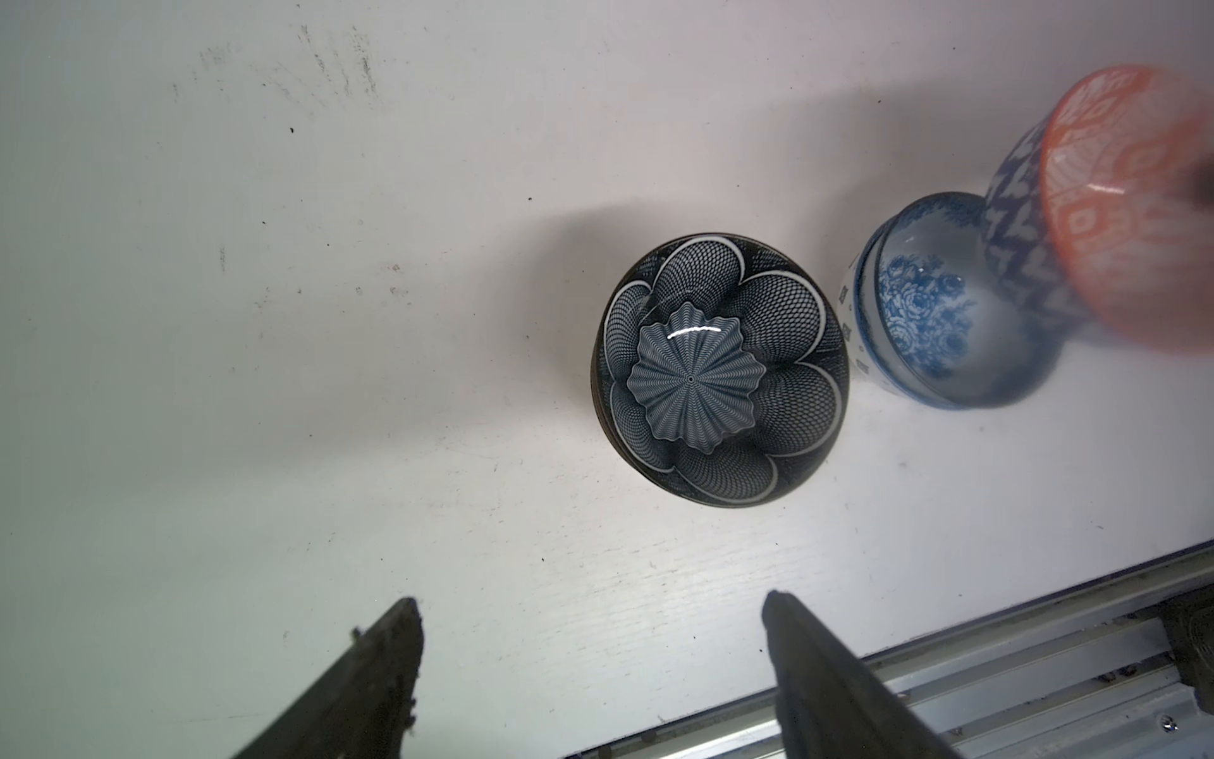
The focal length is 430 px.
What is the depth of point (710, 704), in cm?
26.9
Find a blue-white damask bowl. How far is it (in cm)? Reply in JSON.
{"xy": [971, 343], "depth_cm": 28.3}
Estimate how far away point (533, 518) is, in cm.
27.3
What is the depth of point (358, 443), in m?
0.27
